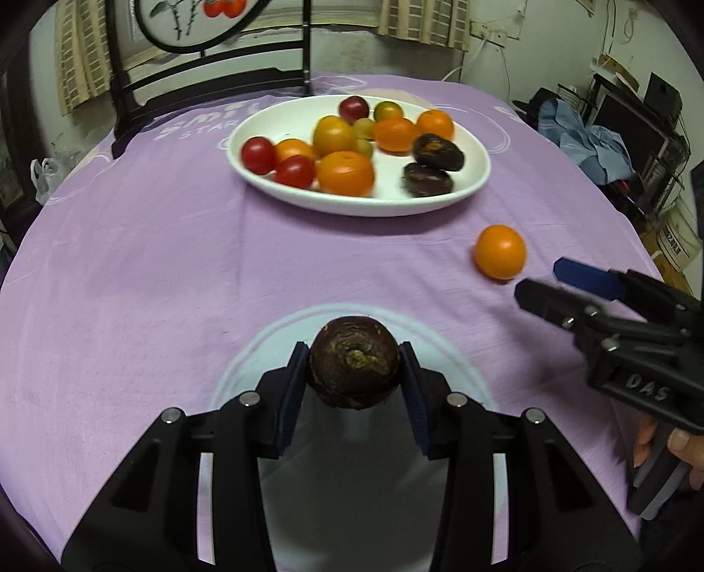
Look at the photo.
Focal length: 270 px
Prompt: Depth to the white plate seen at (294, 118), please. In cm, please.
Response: Roughly 28.5 centimeters

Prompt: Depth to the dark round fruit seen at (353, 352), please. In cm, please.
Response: Roughly 10.6 centimeters

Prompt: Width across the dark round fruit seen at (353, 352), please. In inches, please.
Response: Roughly 1.4 inches

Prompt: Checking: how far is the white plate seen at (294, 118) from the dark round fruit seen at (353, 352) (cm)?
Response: Roughly 29.8 centimeters

